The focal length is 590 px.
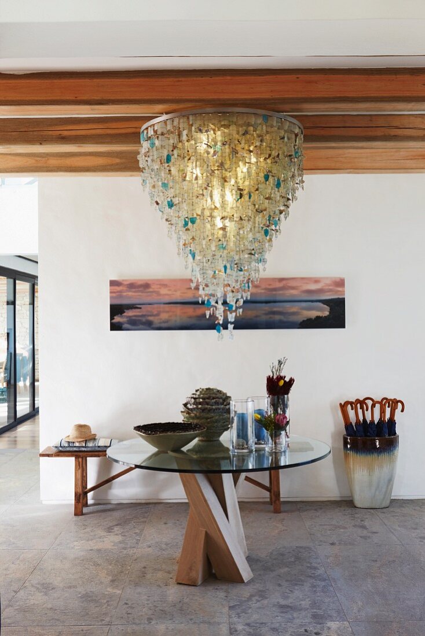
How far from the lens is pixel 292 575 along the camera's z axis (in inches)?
132

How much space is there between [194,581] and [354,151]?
3.00 metres

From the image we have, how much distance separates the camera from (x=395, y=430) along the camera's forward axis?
455 centimetres

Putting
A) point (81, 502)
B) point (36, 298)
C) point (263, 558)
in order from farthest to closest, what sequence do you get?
point (36, 298) → point (81, 502) → point (263, 558)

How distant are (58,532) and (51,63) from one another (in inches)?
118

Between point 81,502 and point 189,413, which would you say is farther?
point 81,502

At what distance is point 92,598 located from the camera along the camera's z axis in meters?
3.10

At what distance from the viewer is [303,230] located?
4.82 m

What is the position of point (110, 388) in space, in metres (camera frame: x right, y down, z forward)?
(-0.82, 0.57, 4.78)

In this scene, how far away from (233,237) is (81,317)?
208 cm

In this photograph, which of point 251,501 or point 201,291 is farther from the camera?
point 251,501

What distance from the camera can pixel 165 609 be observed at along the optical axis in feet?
9.77

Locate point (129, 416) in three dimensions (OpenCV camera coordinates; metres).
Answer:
(-0.67, 0.79, 4.78)

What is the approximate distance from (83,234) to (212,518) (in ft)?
8.63

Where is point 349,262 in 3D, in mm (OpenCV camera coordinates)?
(1114, -450, 4816)

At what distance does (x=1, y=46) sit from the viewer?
2.54 m

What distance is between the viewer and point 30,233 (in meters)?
7.05

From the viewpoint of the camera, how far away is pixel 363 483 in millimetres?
4484

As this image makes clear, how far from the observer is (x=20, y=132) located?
3725 millimetres

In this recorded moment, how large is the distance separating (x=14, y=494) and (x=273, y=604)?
287cm

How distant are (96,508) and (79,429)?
0.66 m

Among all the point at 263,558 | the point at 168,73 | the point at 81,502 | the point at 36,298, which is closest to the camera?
the point at 168,73
